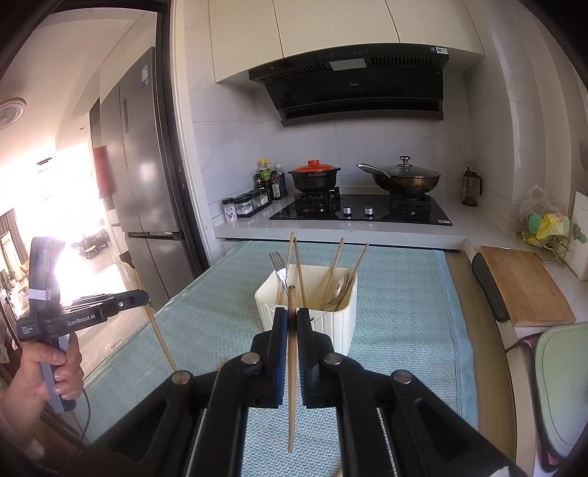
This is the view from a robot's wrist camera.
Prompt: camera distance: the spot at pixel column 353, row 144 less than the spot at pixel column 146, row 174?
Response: no

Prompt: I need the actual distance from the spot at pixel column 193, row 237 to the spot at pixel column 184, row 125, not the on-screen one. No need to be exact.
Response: 511 mm

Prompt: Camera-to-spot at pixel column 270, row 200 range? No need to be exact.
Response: 1293 mm

